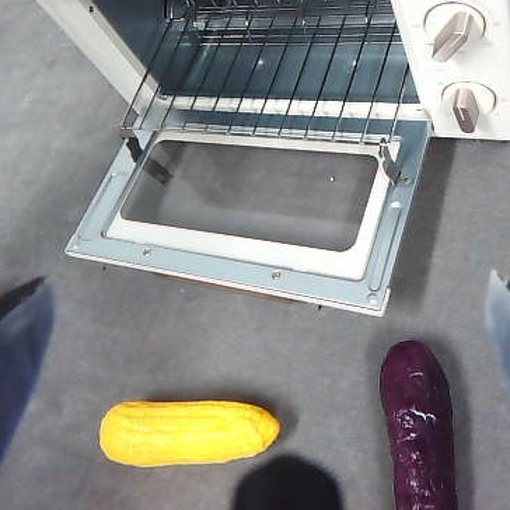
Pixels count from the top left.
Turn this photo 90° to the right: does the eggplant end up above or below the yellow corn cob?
below
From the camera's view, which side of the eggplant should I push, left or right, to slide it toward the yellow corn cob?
right
